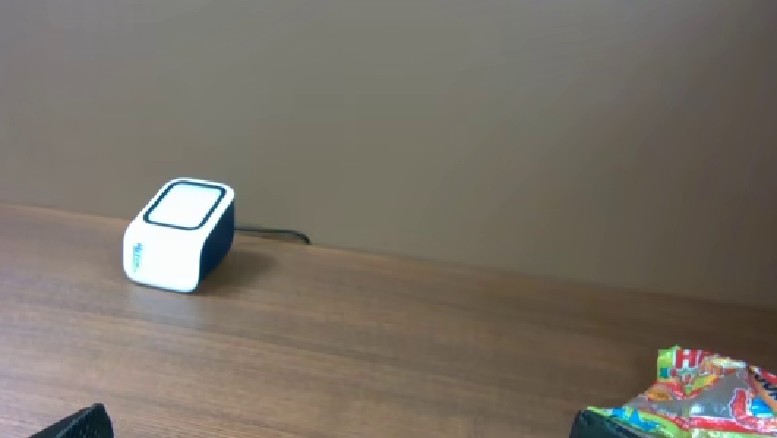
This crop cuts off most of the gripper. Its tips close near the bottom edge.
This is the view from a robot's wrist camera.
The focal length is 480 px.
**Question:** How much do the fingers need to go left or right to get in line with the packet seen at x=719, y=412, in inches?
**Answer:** 10.2 in right

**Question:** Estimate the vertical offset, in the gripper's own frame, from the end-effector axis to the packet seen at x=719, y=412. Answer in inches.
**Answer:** 6.2 in down

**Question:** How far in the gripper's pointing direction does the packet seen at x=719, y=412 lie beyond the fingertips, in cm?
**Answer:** ~17.9 cm

